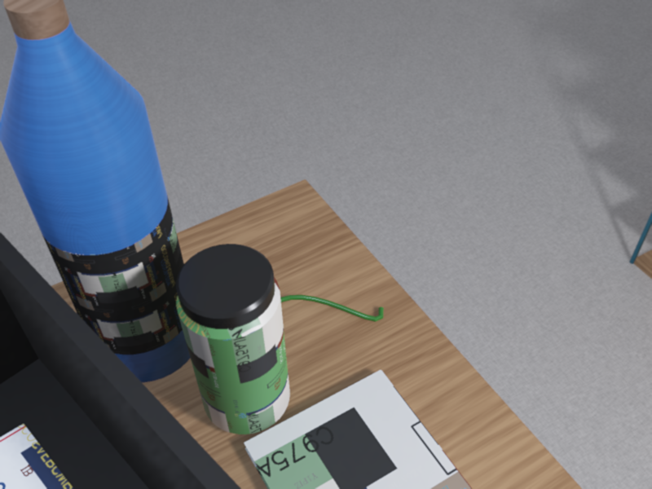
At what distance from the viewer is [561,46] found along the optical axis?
8.498ft

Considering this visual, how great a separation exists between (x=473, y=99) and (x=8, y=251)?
6.928 feet

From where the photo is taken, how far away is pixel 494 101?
2374 millimetres

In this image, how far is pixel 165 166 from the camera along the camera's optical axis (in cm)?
217.7

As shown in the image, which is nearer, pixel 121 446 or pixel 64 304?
pixel 64 304

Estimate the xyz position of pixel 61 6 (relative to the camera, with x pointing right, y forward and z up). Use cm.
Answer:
(-14.2, 38.4, 12.7)

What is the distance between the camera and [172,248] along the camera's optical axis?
20.31 inches

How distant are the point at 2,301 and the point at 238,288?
0.669 feet

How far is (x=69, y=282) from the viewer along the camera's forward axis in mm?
500

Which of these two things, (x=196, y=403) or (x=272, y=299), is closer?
(x=272, y=299)

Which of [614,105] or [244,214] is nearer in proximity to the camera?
[244,214]

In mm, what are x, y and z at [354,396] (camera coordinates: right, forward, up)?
(23, 559, -118)

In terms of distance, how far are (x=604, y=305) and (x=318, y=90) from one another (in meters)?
1.178

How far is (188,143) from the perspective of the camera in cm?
225.0

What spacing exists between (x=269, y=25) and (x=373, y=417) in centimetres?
239.1

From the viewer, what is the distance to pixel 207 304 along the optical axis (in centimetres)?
44.5

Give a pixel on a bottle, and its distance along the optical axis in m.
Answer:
(94,188), 0.429 m

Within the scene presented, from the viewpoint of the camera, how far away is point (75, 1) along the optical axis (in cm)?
287.1
